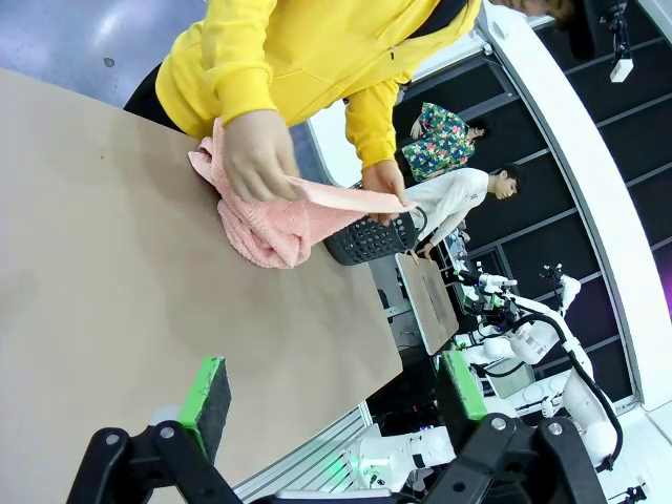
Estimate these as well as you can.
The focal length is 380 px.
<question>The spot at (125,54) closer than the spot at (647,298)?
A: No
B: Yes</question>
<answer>B</answer>
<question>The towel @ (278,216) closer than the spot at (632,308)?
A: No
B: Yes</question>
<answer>B</answer>
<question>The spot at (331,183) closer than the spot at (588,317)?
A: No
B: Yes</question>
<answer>B</answer>
